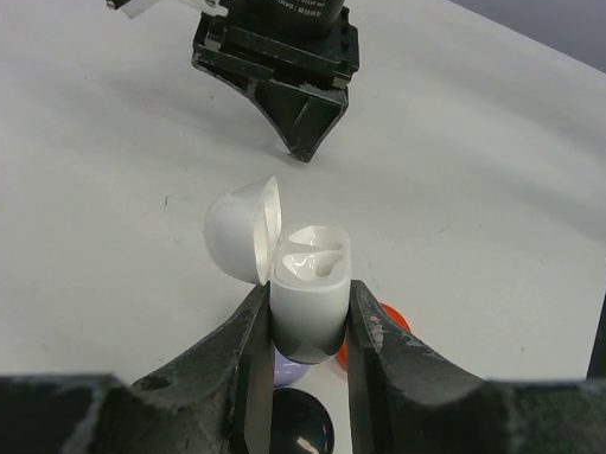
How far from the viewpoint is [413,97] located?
464mm

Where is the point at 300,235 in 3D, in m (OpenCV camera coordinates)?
(-0.001, 0.002, 0.135)

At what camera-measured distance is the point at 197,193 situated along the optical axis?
1.125 ft

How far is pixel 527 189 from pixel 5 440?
43.7 centimetres

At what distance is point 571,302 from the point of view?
335 mm

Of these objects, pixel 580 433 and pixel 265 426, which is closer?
pixel 580 433

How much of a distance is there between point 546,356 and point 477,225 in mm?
112

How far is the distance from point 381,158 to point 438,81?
153mm

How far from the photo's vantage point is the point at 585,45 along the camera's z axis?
624 millimetres

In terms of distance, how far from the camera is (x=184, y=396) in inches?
2.61

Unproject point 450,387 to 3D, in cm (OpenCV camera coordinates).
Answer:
(2.2, 2.4, 6.9)

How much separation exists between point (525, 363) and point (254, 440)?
26.6 cm

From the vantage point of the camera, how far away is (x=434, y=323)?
1.004 ft

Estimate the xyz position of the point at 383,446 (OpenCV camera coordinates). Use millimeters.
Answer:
(12, 33, 69)

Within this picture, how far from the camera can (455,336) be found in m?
0.302

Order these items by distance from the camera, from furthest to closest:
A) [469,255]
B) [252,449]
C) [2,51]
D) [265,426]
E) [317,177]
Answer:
1. [2,51]
2. [317,177]
3. [469,255]
4. [265,426]
5. [252,449]

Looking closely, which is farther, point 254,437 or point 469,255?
point 469,255

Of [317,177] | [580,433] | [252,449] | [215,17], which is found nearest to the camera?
[580,433]

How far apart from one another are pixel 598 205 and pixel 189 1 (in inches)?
14.89

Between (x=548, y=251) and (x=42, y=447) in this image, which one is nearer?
(x=42, y=447)

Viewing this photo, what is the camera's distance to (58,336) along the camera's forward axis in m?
0.263

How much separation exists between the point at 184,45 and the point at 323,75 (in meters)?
0.225

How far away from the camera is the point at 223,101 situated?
41.2 centimetres
